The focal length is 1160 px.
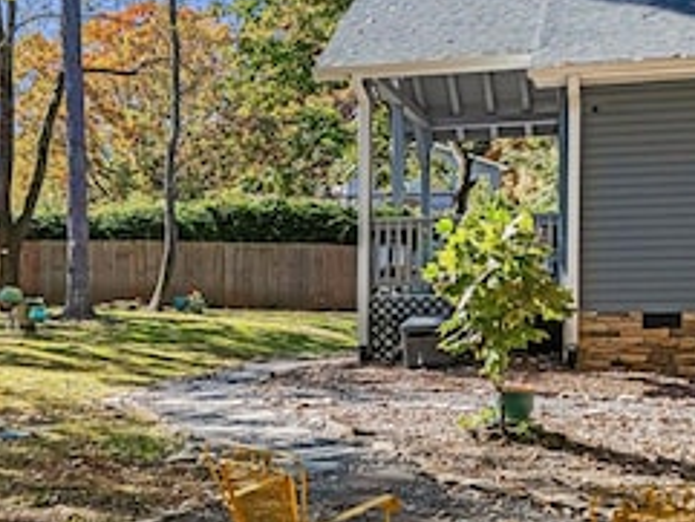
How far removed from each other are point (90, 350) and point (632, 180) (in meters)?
7.07

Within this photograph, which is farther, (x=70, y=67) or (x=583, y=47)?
(x=70, y=67)

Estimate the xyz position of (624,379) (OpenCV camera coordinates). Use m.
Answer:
(2.77, 1.21, 12.02)

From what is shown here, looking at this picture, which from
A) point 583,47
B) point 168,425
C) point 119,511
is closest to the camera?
point 119,511

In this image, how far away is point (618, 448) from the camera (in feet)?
26.8

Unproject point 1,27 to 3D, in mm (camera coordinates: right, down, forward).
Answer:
(-6628, -4464, 22116)

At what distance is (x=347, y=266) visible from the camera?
84.0 ft

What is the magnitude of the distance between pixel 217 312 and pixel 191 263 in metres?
2.73

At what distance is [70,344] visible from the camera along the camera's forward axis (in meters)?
15.7

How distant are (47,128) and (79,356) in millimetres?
9402

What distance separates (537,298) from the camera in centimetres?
822

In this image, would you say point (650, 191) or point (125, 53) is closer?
point (650, 191)

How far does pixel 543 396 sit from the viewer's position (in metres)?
10.7

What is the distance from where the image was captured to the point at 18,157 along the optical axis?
109 ft

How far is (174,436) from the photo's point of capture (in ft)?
28.1

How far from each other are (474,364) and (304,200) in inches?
558

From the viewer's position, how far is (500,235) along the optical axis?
8.18 metres

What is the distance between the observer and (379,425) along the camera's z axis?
9.03 m

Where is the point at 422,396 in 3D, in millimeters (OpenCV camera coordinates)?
(677, 1251, 10740)

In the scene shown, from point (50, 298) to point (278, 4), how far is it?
26.2 ft

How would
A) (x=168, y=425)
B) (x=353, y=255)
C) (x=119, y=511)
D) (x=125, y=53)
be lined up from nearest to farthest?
(x=119, y=511), (x=168, y=425), (x=353, y=255), (x=125, y=53)

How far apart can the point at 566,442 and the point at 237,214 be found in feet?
59.4

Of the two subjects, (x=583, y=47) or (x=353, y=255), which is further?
(x=353, y=255)
